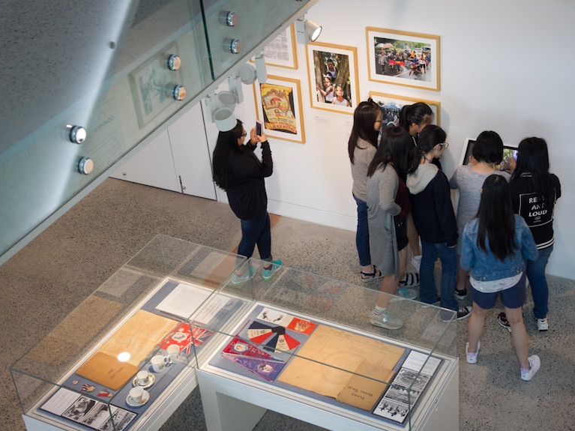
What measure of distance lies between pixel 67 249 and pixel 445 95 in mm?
4077

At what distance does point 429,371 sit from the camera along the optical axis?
4334mm

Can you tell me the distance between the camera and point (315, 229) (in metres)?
7.53

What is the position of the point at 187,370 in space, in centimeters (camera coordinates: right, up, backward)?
(-62, -97, -468)

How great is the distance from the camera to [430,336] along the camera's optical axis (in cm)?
442

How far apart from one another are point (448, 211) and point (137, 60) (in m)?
3.54

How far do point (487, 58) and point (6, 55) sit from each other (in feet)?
14.9

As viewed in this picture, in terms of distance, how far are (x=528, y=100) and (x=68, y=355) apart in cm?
394

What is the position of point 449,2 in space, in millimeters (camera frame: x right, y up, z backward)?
(1281, 1685, -5890)

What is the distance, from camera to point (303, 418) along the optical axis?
4390 millimetres

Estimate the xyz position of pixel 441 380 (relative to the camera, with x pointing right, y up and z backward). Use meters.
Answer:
(0.90, -0.97, -4.36)

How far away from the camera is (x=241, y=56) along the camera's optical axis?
356 centimetres

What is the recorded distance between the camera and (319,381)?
435 centimetres

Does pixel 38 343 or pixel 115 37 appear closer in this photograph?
pixel 115 37

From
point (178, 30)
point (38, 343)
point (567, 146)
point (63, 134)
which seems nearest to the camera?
point (63, 134)

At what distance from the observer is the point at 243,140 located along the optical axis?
6.00 m

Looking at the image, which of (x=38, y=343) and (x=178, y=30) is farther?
(x=38, y=343)

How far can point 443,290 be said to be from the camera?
6124mm

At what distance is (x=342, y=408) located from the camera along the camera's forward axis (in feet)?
13.9

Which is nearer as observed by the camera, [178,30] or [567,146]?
[178,30]

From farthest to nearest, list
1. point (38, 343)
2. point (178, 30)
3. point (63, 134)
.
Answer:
point (38, 343) > point (178, 30) > point (63, 134)

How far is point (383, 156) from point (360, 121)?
56cm

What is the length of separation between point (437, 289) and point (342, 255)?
39.9 inches
